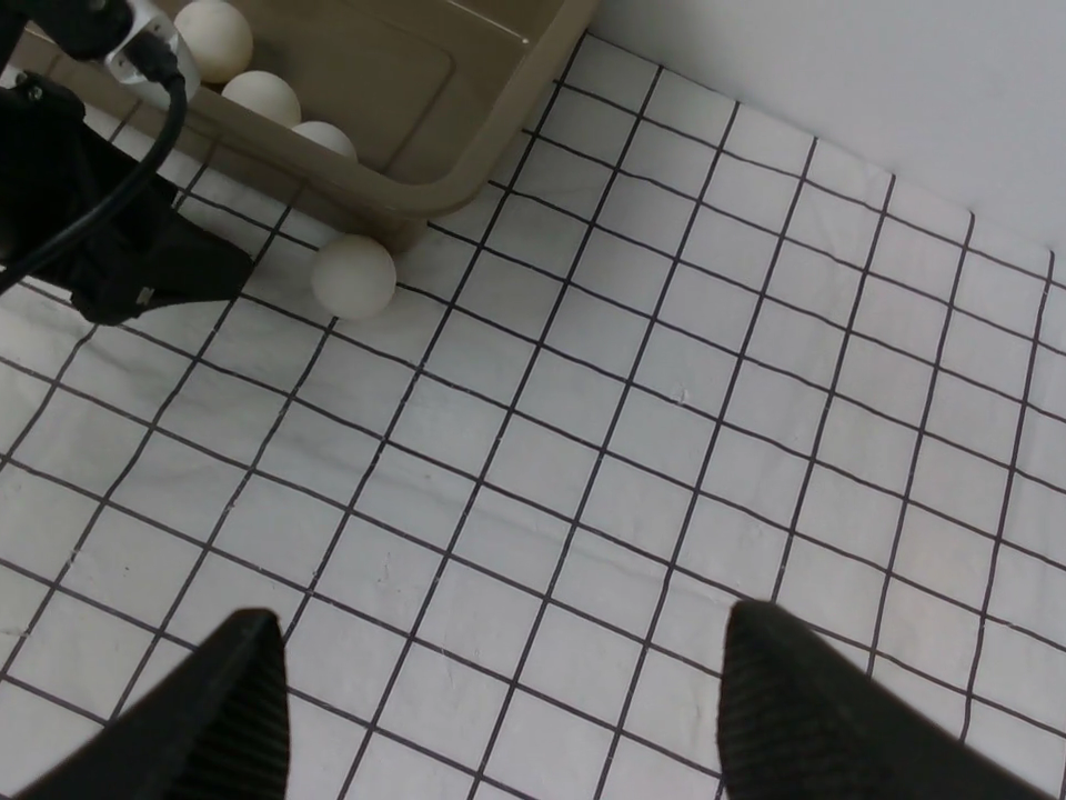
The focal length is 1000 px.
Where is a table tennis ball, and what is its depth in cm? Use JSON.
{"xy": [355, 273], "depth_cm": 48.5}
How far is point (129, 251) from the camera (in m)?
0.373
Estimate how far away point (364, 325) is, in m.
0.495
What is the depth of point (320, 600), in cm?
43.6
